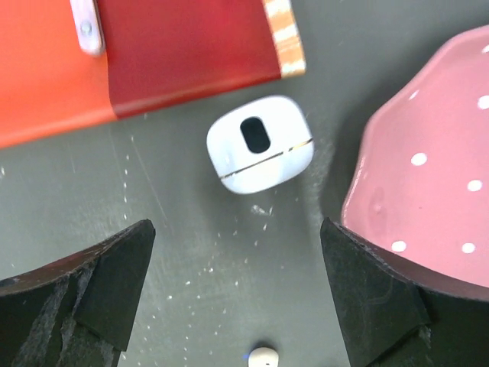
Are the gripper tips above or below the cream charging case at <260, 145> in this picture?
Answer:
Below
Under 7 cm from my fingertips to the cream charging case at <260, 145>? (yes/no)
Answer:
Yes
